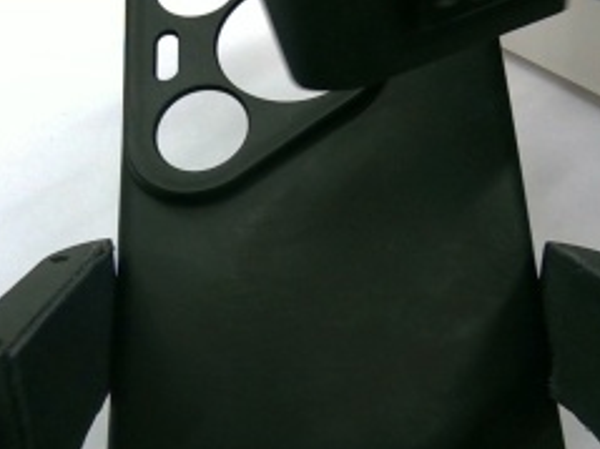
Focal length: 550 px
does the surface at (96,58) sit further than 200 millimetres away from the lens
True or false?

True.

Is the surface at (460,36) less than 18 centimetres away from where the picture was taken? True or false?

True.

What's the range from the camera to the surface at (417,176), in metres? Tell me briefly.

Along the camera's viewing axis, the surface at (417,176) is 0.09 metres out.

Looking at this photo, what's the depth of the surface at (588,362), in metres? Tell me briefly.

The camera is separated from the surface at (588,362) by 0.08 metres.

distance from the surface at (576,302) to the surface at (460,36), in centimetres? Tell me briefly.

Straight-line distance, the surface at (576,302) to the surface at (460,36): 4 centimetres.

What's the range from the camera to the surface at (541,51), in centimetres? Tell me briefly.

Measured from the camera, the surface at (541,51) is 28 centimetres away.

